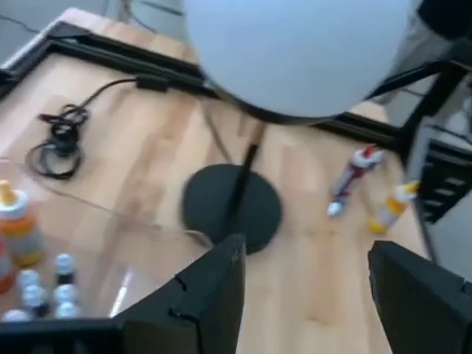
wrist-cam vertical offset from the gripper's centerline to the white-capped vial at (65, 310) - 17.0 centimetres down
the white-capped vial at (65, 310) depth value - 33.7 centimetres
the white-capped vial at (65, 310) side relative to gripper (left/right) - left
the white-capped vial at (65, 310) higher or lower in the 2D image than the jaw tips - lower
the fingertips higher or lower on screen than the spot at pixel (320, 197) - lower
